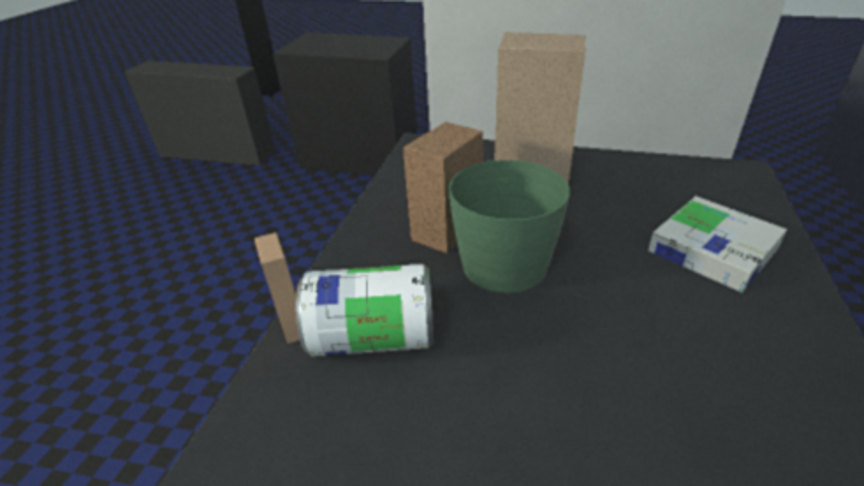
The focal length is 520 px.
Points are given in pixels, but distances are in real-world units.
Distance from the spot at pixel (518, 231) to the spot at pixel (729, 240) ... 25 cm
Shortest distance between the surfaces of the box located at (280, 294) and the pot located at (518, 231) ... 16 cm
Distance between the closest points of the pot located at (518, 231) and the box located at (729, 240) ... 11 cm
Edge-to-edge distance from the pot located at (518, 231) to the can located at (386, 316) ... 5 cm
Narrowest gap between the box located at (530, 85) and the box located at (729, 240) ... 13 cm
